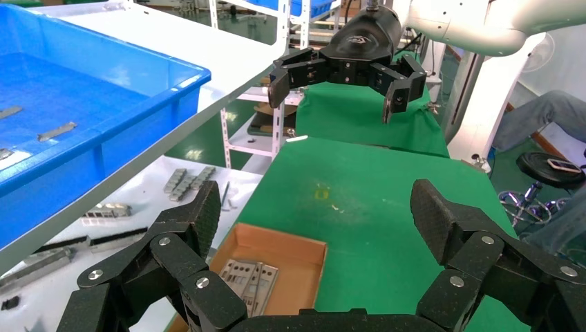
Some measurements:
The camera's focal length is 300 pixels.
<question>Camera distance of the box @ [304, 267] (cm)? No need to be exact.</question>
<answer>56</answer>
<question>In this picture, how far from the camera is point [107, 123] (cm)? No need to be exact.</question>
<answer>28</answer>
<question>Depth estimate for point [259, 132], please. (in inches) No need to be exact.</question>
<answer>77</answer>
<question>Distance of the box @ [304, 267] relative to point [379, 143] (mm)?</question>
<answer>1033</answer>
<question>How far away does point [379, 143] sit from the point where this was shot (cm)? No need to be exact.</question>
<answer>146</answer>
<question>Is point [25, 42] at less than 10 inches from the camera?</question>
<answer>No</answer>
